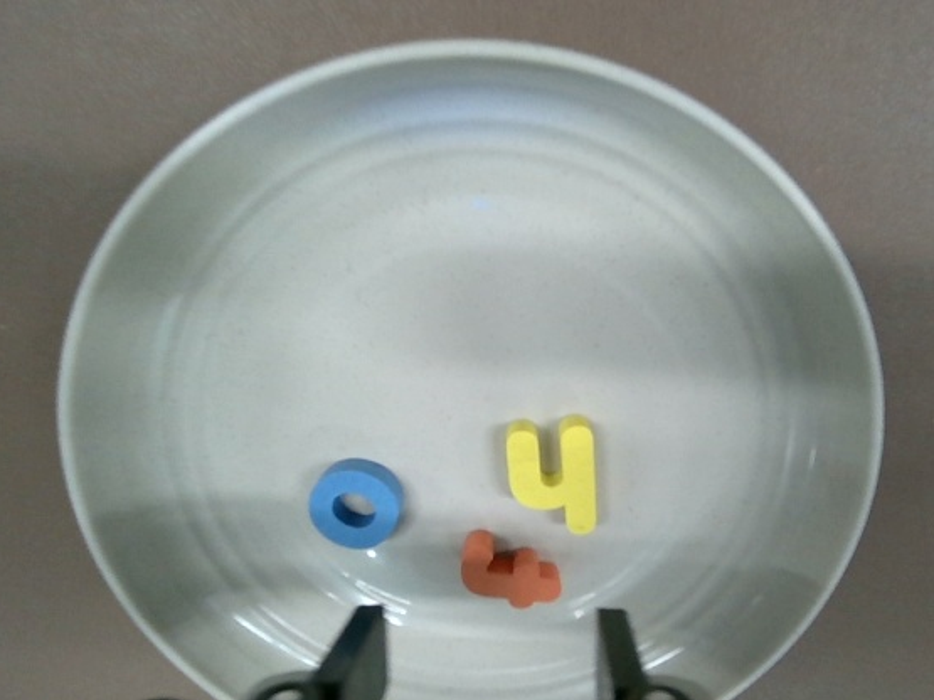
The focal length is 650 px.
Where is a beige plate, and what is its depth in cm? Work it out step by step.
Position in the image: (216, 286)
Edges: (99, 245), (843, 568)
Apparent span = √((843 - 99)² + (568 - 245)²) = 811 px
Real span ≈ 19.3 cm
Distance = focal length × real span / apparent span = 650 × 19.3 / 811 = 15.5 cm
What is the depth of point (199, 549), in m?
0.179
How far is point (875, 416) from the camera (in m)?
0.158
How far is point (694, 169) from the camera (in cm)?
14.5
